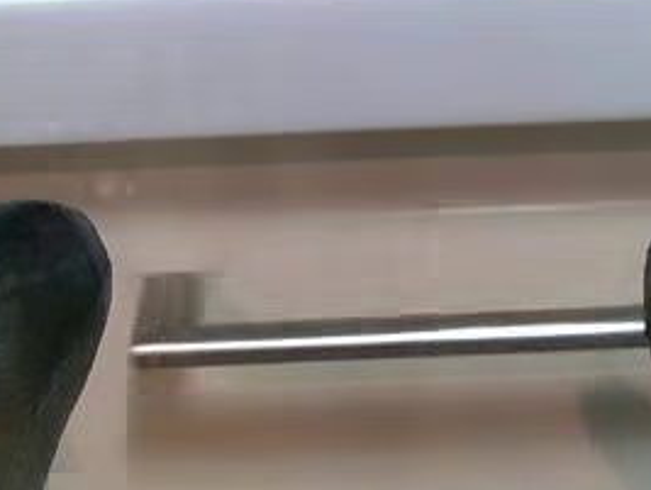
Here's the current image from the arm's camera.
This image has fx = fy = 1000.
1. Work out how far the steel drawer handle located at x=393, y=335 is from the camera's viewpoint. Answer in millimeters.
Approx. 249mm
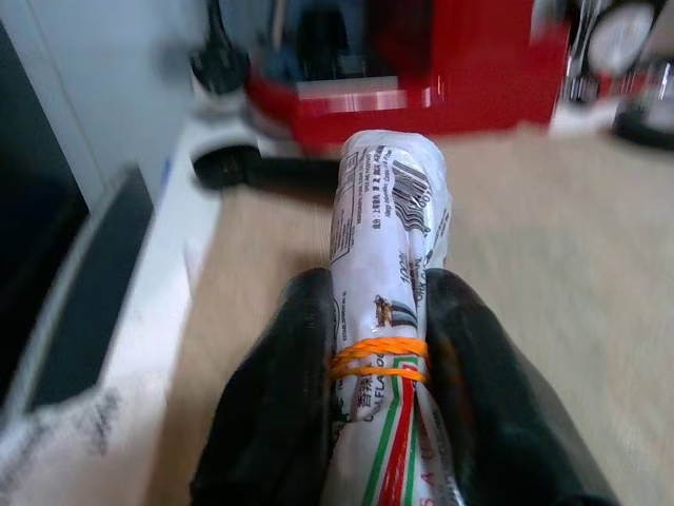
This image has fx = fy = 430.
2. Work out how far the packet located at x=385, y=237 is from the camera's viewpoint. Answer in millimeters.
Approx. 90mm
